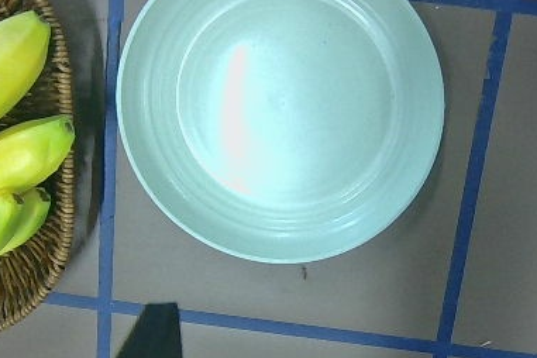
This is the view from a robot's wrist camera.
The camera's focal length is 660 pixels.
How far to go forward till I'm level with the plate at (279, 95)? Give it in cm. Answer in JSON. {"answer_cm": 26.4}
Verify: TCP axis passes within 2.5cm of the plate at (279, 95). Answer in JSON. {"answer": false}
